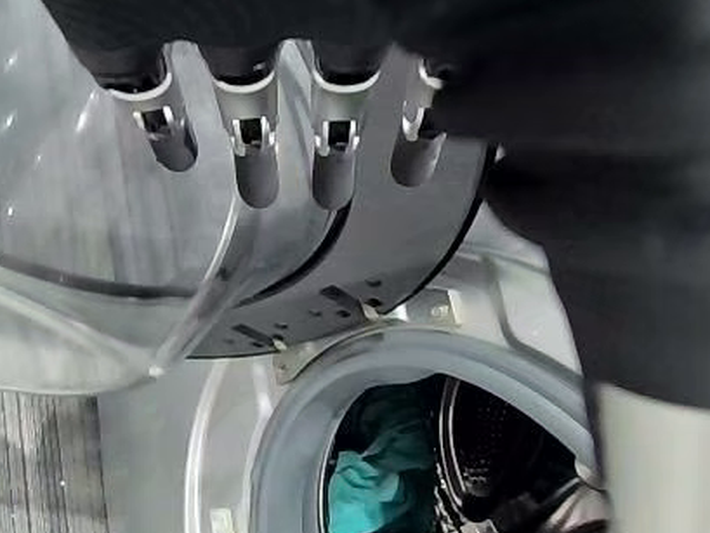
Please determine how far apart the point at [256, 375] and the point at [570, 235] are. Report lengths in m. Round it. About 0.40m apart.
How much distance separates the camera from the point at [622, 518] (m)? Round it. About 0.09m.
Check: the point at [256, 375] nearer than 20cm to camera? no
